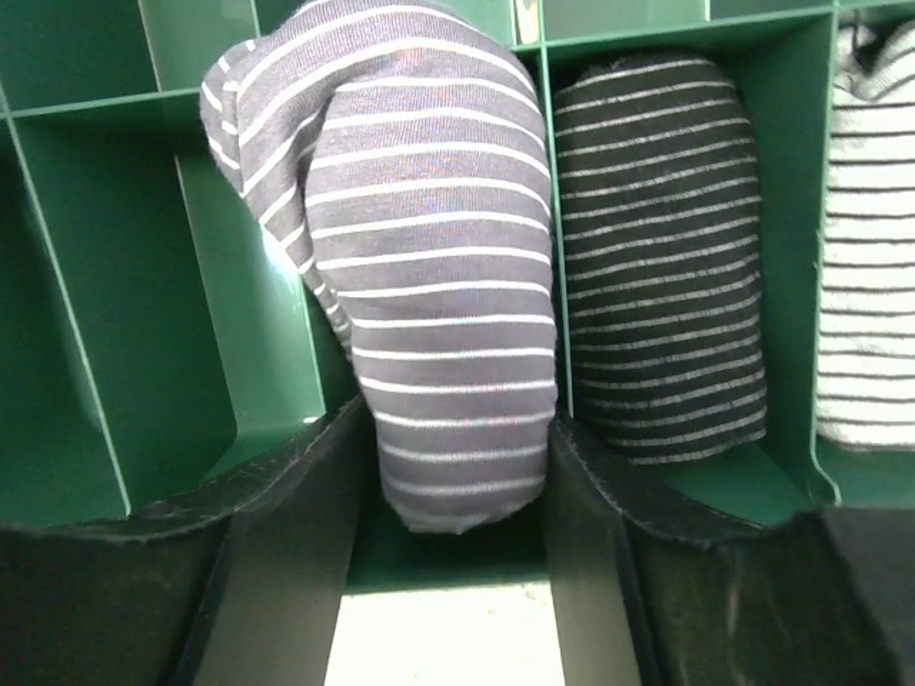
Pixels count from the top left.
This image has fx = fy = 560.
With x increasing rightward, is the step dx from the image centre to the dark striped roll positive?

yes

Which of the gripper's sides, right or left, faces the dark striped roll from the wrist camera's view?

right

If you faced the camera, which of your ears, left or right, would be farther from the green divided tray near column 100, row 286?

left

